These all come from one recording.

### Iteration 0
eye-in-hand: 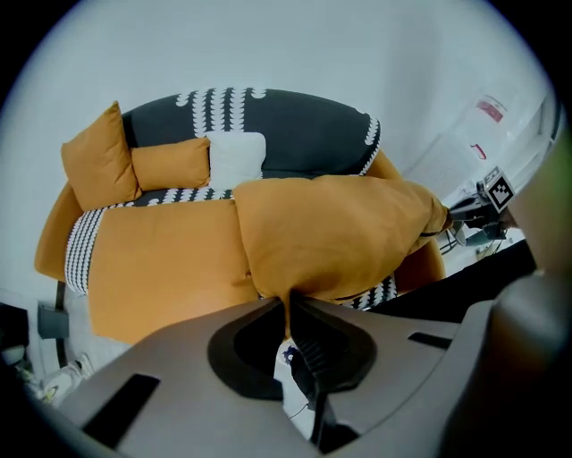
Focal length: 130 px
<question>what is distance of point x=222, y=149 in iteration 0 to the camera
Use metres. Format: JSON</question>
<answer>{"value_m": 0.398}</answer>
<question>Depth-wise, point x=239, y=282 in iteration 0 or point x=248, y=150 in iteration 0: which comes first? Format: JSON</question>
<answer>{"value": "point x=239, y=282 in iteration 0"}</answer>

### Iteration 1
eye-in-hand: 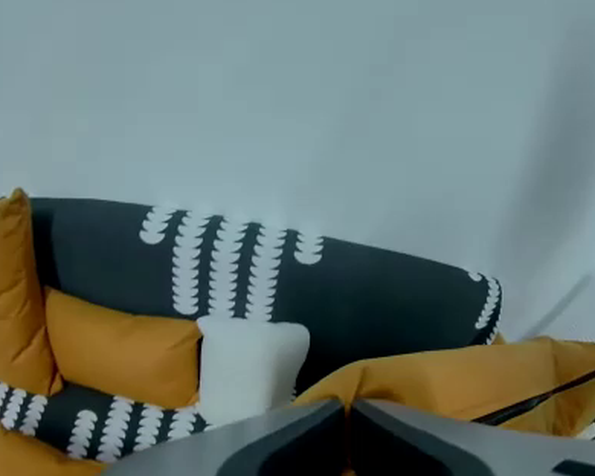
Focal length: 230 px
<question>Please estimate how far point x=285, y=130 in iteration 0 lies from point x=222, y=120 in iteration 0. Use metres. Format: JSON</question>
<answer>{"value_m": 0.225}</answer>
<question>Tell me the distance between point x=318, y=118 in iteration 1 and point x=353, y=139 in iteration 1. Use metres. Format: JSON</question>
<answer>{"value_m": 0.063}</answer>
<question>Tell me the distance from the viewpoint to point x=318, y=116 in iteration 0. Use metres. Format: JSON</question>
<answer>{"value_m": 0.404}</answer>
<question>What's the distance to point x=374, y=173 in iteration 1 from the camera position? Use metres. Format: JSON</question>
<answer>{"value_m": 0.377}</answer>
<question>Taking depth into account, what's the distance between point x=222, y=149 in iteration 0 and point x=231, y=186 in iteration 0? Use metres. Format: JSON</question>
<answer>{"value_m": 0.132}</answer>
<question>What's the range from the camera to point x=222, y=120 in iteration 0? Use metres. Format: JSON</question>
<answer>{"value_m": 0.364}</answer>
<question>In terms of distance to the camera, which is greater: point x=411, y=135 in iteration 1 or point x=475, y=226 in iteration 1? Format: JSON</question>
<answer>{"value": "point x=475, y=226 in iteration 1"}</answer>
